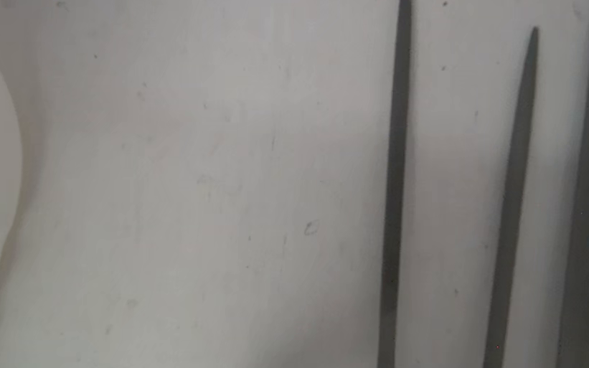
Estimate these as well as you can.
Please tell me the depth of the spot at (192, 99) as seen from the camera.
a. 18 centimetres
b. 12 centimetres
b
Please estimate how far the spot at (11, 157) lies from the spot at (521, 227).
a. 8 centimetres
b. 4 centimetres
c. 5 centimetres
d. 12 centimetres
d
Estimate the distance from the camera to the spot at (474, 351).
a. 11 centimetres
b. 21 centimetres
a
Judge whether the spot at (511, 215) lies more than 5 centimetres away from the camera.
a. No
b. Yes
b
